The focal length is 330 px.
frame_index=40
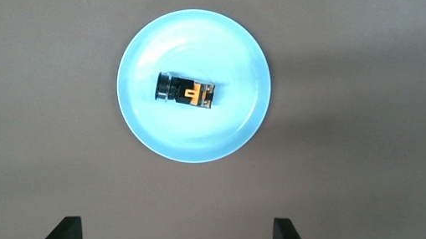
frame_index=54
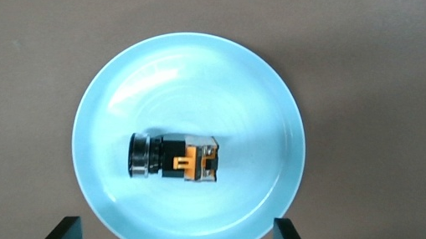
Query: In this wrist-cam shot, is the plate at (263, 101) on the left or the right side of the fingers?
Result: right
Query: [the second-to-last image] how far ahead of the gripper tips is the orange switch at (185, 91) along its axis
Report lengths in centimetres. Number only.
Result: 22
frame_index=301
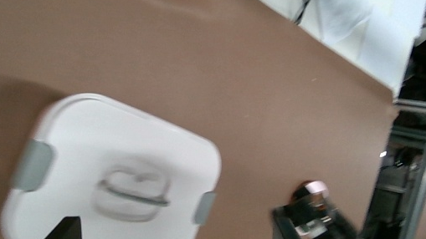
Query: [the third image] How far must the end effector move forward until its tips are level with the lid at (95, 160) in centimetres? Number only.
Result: 30
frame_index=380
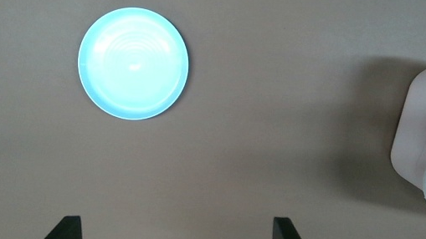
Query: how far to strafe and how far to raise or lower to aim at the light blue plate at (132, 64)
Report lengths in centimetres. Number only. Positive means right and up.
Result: [-10, 11]
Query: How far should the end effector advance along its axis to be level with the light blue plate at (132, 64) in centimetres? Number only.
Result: 40
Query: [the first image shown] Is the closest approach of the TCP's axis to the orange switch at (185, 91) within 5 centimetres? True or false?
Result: False.
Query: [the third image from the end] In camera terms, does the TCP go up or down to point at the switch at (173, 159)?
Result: up
